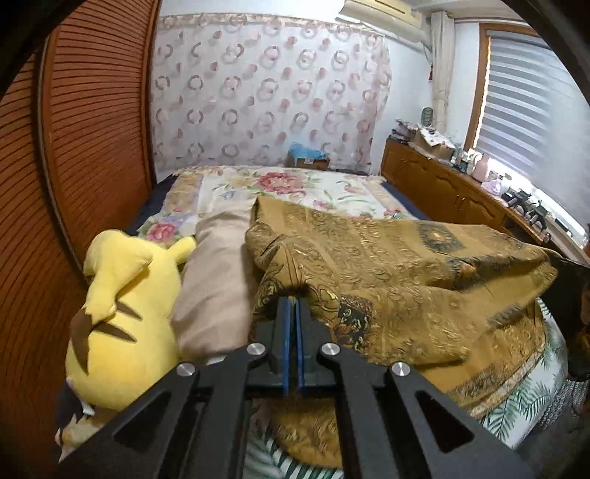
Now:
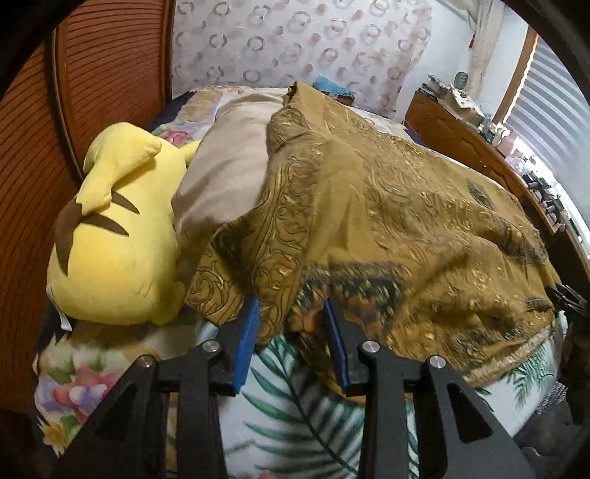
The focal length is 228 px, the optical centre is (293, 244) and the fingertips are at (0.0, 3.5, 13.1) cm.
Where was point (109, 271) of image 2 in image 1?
[124, 373]
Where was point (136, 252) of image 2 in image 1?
[145, 357]
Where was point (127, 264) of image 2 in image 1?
[139, 367]
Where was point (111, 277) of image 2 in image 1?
[126, 378]
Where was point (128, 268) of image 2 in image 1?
[140, 371]
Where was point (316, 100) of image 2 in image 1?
[277, 210]
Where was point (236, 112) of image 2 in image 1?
[213, 243]
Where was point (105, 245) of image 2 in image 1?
[118, 352]
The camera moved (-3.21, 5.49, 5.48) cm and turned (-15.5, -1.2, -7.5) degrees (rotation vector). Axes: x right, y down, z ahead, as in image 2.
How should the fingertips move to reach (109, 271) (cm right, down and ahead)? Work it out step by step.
Match in image 1: (124, 373)
Lens distortion: too large to triangulate
Depth by eye ≈ 21.0 cm
Right of the camera ≈ -22.6 cm
Down from the camera ≈ 3.3 cm
From the fingertips = (right, down, depth) − fingertips = (-22.6, 3.3, 21.0) − (0.0, 3.5, 13.1) = (-22.6, -0.2, 7.9) cm
Between the fingers? no
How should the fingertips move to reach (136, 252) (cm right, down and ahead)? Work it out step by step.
Match in image 1: (145, 357)
Lens distortion: too large to triangulate
Depth by eye ≈ 25.3 cm
Right of the camera ≈ -21.1 cm
Down from the camera ≈ 1.1 cm
From the fingertips = (right, down, depth) − fingertips = (-21.1, 1.1, 25.3) − (0.0, 3.5, 13.1) = (-21.1, -2.4, 12.2) cm
Between the fingers? no
